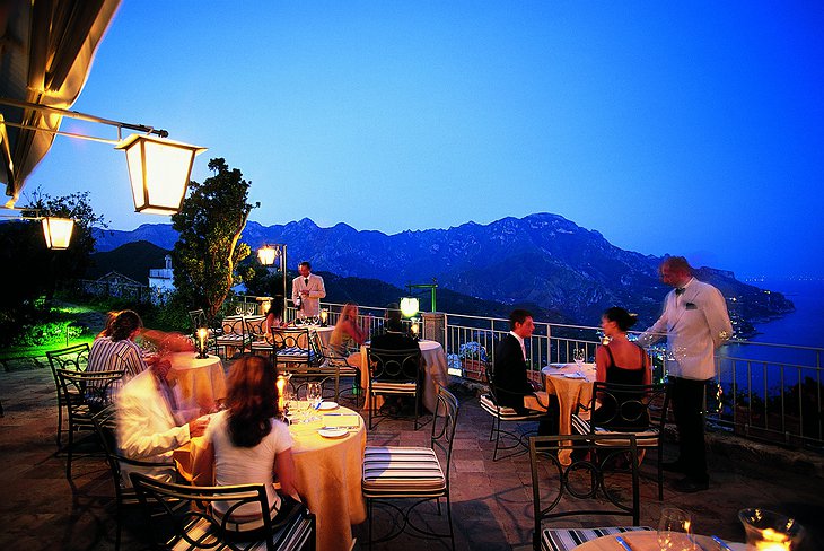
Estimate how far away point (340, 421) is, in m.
3.07
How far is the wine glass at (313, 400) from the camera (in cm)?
331.8
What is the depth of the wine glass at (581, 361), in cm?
544.5
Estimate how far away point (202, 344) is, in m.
5.61
